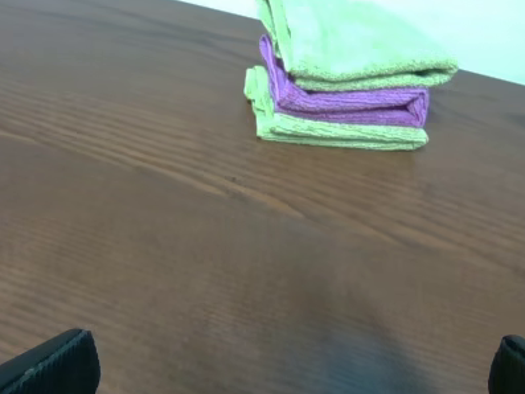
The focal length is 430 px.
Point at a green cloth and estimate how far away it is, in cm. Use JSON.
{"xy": [348, 48], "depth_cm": 35.1}
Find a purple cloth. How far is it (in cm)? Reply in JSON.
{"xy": [396, 107], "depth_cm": 37.8}
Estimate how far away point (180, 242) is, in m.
0.291
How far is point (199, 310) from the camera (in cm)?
25.6
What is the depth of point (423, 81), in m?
0.361
